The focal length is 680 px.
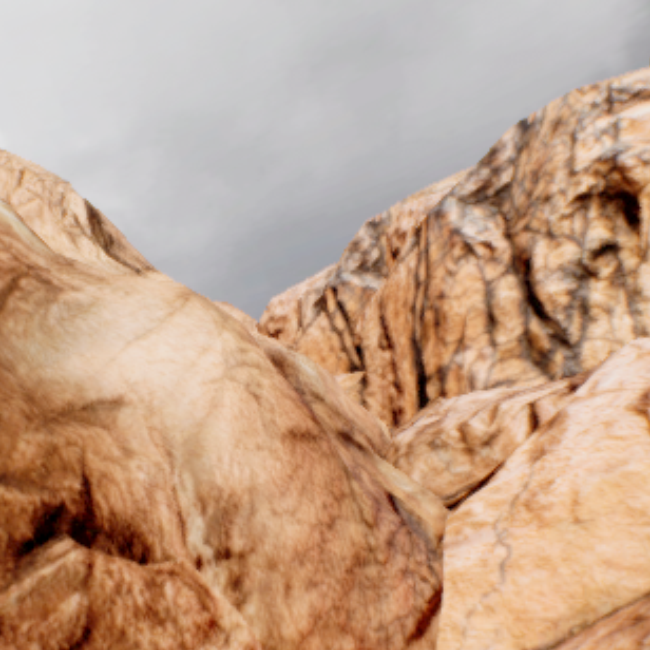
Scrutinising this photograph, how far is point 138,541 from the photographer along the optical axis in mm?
6988

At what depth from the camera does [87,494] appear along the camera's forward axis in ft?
22.7

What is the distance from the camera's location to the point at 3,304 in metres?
8.22

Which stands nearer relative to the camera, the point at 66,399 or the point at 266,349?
the point at 66,399

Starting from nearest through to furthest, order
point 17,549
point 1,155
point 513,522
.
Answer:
point 17,549 → point 513,522 → point 1,155

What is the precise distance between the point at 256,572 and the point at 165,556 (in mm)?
1218

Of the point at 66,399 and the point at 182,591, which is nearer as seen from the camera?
the point at 182,591

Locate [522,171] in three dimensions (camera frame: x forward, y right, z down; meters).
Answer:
(28.94, 7.53, -5.81)

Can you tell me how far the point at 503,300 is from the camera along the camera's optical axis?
85.6 feet

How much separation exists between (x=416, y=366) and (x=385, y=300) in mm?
5845

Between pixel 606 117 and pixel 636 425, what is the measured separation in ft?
56.1

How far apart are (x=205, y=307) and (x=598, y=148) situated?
19294 millimetres

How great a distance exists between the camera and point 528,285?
2522 cm

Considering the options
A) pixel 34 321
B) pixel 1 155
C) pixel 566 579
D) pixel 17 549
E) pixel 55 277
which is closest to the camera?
pixel 17 549

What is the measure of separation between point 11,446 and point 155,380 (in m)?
2.38

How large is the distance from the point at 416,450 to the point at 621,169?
549 inches

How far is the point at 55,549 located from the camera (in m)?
6.29

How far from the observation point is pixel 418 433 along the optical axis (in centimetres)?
1642

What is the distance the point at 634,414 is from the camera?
461 inches

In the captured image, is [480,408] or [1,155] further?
[1,155]

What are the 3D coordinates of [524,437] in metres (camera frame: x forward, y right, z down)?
(13.76, 3.82, 2.30)

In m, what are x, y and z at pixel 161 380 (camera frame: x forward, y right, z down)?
(8.66, -2.18, 0.76)

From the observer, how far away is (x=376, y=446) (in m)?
18.3
